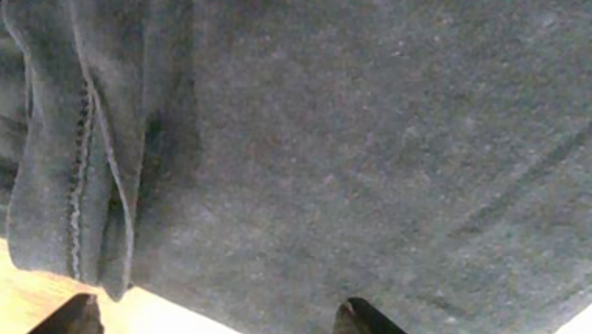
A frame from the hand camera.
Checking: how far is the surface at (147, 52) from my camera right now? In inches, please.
4.6 in.

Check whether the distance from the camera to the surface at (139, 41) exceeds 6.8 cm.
Yes.

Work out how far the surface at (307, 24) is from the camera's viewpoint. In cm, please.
11.3 cm.

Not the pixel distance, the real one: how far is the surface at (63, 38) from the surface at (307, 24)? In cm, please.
6.0 cm.

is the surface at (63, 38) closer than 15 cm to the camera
Yes.

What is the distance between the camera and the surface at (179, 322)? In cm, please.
21.8 cm.

